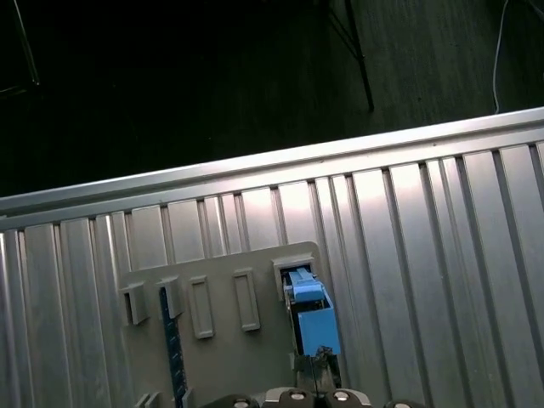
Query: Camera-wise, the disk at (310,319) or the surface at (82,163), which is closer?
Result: disk at (310,319)
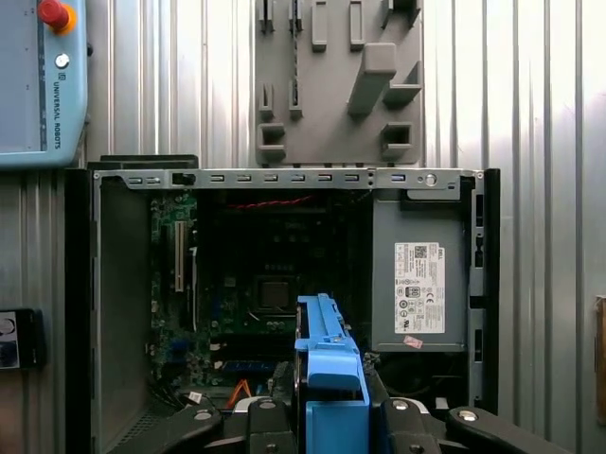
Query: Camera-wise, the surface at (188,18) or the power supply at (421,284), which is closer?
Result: power supply at (421,284)
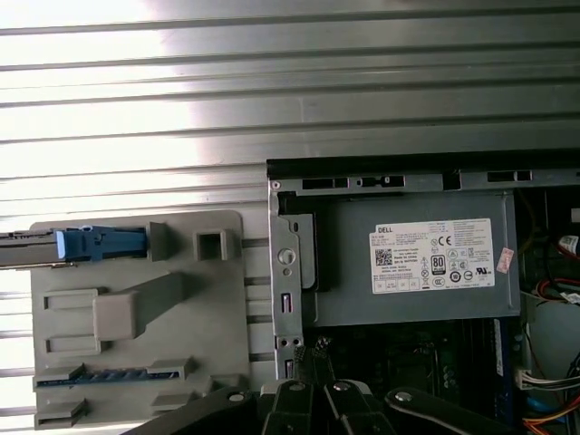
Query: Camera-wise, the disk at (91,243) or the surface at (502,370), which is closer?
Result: disk at (91,243)
